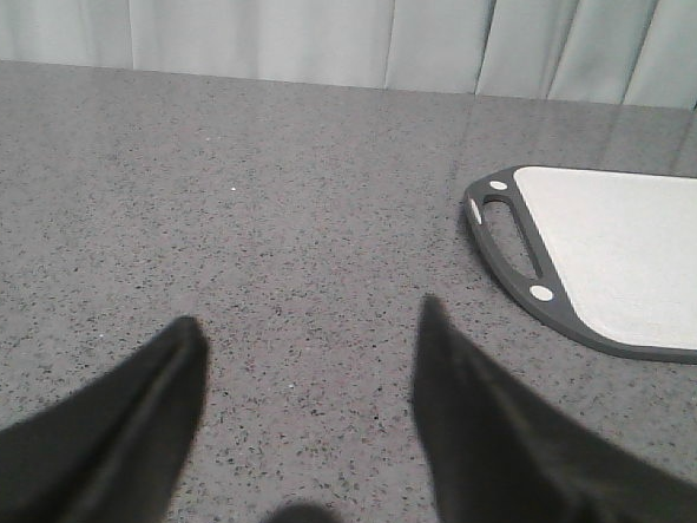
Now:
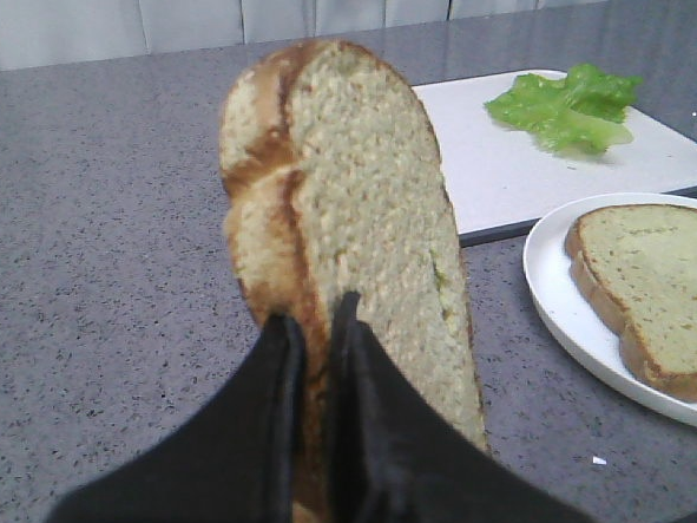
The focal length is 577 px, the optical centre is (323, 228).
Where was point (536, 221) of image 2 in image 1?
out of view
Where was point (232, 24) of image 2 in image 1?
[469, 74]
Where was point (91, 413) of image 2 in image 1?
[314, 412]
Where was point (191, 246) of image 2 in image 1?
[410, 283]
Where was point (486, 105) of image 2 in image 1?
out of view
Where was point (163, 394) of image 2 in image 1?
[376, 417]
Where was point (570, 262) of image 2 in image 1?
out of view
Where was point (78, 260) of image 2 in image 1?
[311, 268]
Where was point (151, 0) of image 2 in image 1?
[402, 41]
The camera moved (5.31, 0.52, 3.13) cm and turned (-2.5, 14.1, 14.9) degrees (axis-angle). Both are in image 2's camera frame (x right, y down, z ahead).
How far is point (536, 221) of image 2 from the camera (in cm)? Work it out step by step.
In image 1: out of view, so can't triangulate
Depth: about 39.0 cm
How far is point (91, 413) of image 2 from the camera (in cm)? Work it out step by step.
In image 1: (314, 412)
Lens distortion: small
With the camera's turn undone = (314, 412) rotated by (2.5, -14.1, -14.9) degrees = (217, 404)
Parallax in x = 217 - 91 = 126 px
Pixels from centre = 217 - 323 = -106 px
Depth = (focal length * move right - pixels from centre * move ahead) / parallax = (577 * 5.31 - (-106) * 3.13) / 126 = (3063.87 - (-331.78)) / 126 = 3395.65 / 126 = 26.9 cm
